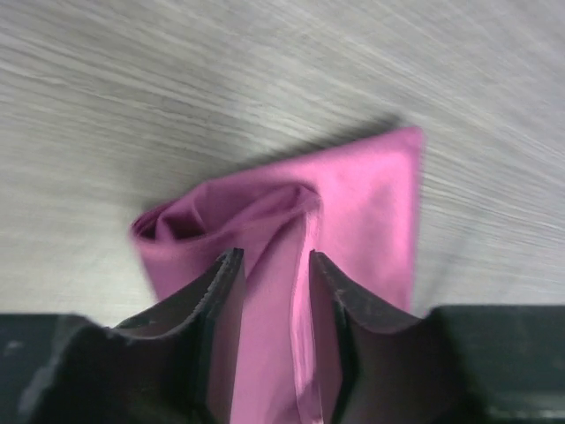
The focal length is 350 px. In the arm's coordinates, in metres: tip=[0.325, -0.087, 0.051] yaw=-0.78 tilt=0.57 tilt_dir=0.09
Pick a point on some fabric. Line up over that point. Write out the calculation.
Fabric: at (344, 202)
Where the gripper would land: (253, 227)
Error right in the picture ≈ 0.054 m
Error up in the picture ≈ 0.003 m
Picture right, in the arm's axes = (cos(yaw), sin(yaw)) = (cos(-0.78), sin(-0.78)) = (0.711, -0.703)
Picture up, in the arm's axes = (-sin(yaw), cos(yaw)) = (0.703, 0.711)
Move = error right × picture right + error up × picture up = 0.054 × (0.711, -0.703) + 0.003 × (0.703, 0.711) = (0.041, -0.036) m
Goal = tip + move = (0.325, -0.087) + (0.041, -0.036) = (0.366, -0.123) m
Distance to move = √(0.041² + (-0.036)²) = 0.055 m
Lined up to begin with (within 0.02 m)? 0.055 ≥ 0.02, so no
